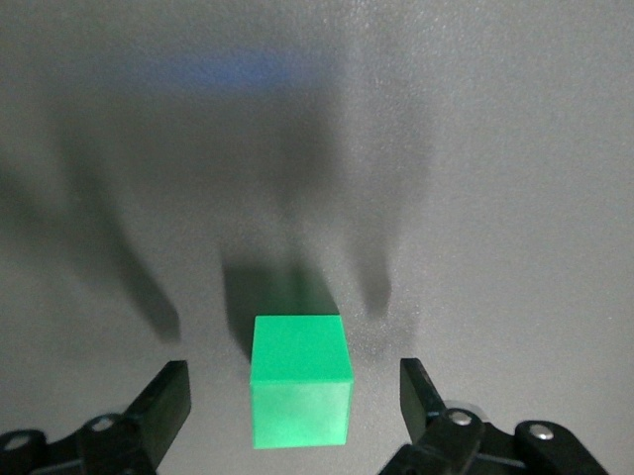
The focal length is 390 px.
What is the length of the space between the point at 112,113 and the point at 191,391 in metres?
0.12

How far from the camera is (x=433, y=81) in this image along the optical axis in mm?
114

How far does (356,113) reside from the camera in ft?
0.38

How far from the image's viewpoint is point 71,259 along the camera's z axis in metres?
0.13

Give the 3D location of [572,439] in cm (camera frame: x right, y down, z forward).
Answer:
(6.3, 5.0, 9.6)

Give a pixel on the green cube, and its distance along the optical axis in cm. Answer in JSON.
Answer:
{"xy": [300, 379], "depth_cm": 12.6}

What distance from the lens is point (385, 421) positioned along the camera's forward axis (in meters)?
0.19

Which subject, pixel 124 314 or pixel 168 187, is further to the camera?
pixel 124 314

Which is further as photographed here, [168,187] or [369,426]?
[369,426]

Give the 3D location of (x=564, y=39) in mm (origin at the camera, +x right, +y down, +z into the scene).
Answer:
(72, -60, 112)

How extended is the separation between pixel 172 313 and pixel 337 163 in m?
0.08

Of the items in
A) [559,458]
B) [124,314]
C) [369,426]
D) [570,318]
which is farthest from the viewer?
[369,426]

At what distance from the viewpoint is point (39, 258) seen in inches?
5.14

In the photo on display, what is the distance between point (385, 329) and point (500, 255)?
5.4 centimetres

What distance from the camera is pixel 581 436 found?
0.686 ft

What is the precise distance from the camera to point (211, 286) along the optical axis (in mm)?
142

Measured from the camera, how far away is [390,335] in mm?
161

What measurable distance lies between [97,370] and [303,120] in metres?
0.13
